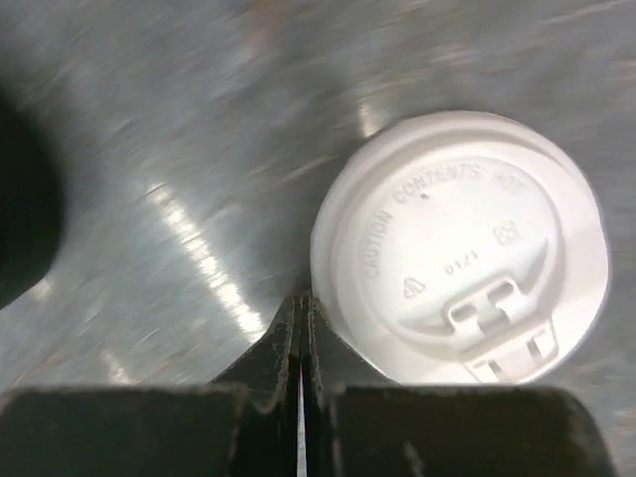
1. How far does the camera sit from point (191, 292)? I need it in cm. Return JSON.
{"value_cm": 15.3}
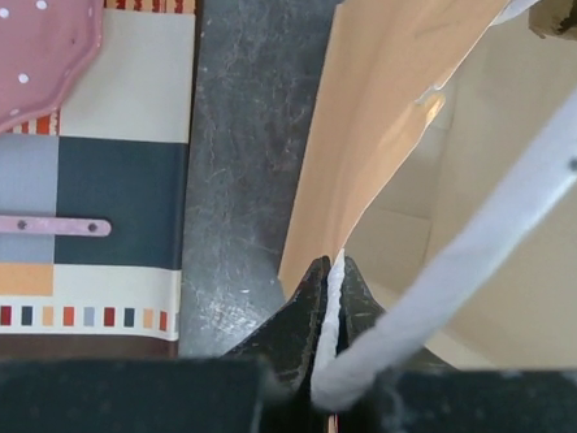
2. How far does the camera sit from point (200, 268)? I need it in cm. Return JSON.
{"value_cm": 39.3}
